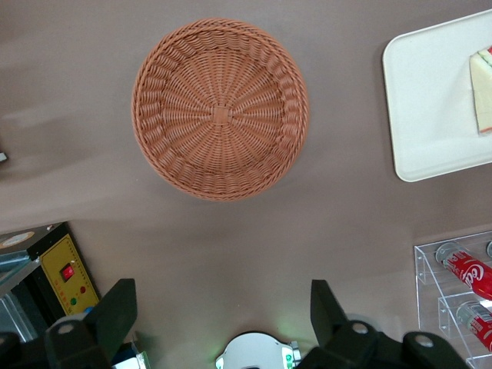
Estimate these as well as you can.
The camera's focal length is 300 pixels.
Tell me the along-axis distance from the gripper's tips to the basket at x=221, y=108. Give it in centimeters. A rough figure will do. 39 centimeters or so.
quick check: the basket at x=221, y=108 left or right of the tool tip Left.
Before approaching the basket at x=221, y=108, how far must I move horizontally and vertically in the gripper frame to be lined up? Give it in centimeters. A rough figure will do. Shift 3 centimeters to the left and 13 centimeters up.
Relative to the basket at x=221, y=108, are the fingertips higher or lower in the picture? The fingertips are lower in the picture.
